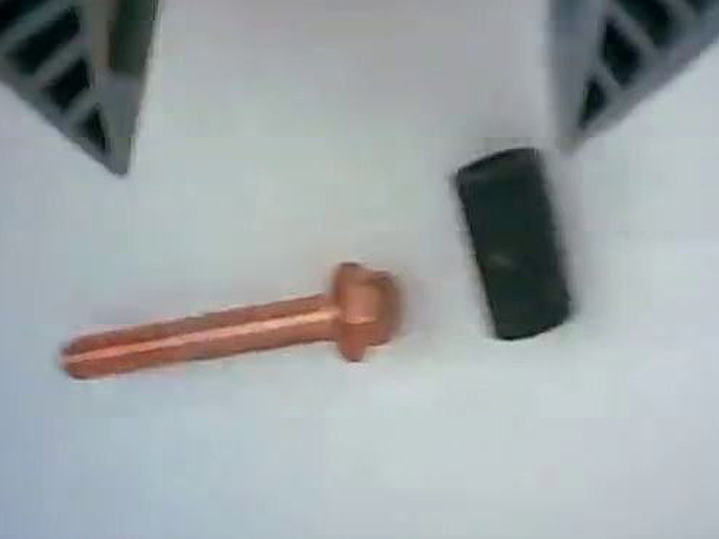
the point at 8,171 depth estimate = 0.25 m.
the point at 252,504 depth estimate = 0.23 m.
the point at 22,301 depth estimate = 0.24 m.
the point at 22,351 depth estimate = 0.23 m.
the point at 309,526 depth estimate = 0.23 m.
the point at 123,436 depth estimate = 0.23 m.
